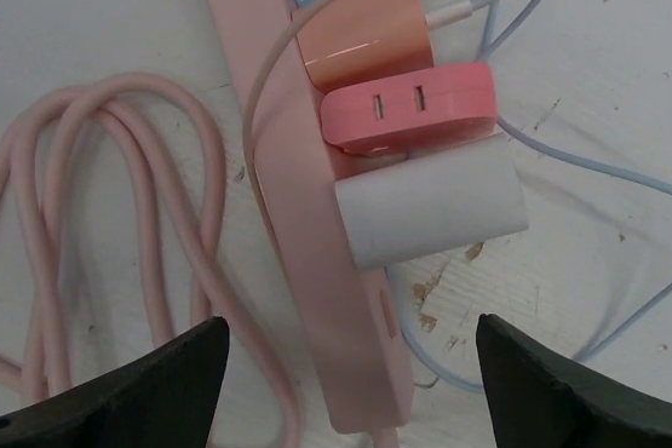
(1) Suppose a haze effect is added that grows stronger toward the top of the picture; which of the pink plug near <408, 109> or the orange plug near <360, 30> looks hazier?
Solution: the orange plug
(2) From the camera, which is not to the left of the other, the pink power strip or the white plug near <432, 206>?
Solution: the white plug
(3) Suppose the image were accidentally flipped horizontally. Would the pink power strip then show up to the right or left of the white plug near <432, 206>?
Solution: right
(4) Which of the pink plug near <408, 109> or the pink power strip sits with a smaller gap to the image's lower border?
Solution: the pink power strip
